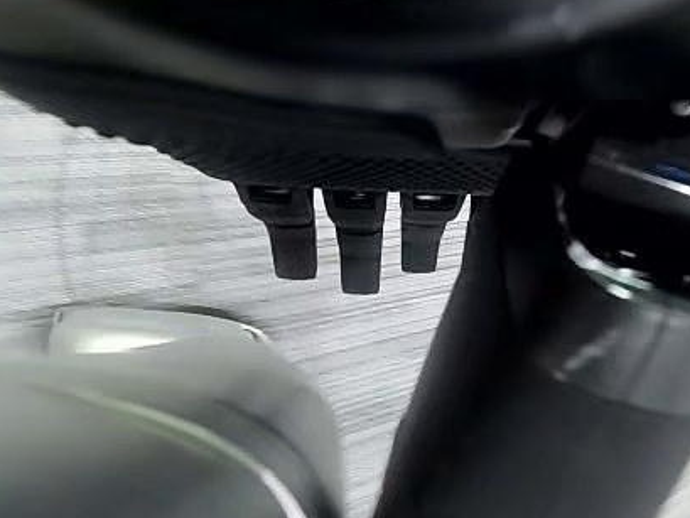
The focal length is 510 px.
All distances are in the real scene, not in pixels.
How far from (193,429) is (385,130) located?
2.99 inches

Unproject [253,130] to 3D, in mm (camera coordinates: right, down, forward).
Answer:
(-11, -16, 70)

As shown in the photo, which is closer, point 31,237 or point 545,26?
point 545,26

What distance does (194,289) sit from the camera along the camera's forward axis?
1.955 ft

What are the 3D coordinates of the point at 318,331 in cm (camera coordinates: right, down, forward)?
(-3.1, 8.9, 63.7)

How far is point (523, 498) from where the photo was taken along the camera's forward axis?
6.2cm

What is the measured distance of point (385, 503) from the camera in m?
0.08

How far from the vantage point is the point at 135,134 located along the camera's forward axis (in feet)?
0.26

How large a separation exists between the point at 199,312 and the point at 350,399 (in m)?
0.20

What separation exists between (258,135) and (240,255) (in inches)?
21.65

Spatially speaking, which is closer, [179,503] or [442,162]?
[442,162]

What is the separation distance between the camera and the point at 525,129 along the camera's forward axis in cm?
5.8

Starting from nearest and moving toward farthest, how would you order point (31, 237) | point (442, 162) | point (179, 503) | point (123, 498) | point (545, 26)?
point (545, 26) < point (442, 162) < point (123, 498) < point (179, 503) < point (31, 237)

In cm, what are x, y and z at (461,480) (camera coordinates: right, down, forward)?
(1.5, 2.9, 6.5)

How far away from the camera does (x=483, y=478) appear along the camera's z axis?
0.06 m

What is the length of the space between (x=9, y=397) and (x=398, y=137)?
93 mm

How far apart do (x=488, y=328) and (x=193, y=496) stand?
0.308 feet

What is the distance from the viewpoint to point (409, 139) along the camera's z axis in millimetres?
63

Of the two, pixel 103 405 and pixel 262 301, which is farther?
pixel 262 301

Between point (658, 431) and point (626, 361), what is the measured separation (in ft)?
0.04

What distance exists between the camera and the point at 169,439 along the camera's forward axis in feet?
0.33

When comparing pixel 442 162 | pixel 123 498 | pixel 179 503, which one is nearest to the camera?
pixel 442 162

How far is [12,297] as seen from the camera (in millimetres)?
554
